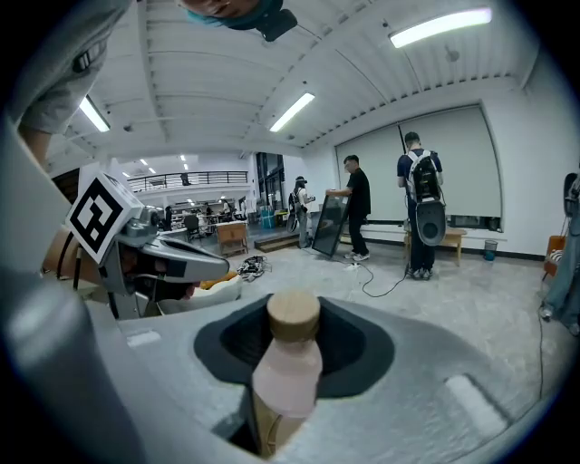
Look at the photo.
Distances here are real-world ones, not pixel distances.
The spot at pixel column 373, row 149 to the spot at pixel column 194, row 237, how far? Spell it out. six hundred fifty centimetres
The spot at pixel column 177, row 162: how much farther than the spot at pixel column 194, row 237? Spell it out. one hundred sixty-seven centimetres
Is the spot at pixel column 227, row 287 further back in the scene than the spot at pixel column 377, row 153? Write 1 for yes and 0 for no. 0
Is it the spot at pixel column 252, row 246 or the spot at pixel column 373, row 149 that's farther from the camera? the spot at pixel column 252, row 246
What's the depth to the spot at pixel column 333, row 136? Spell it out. three hundred thirty-one centimetres
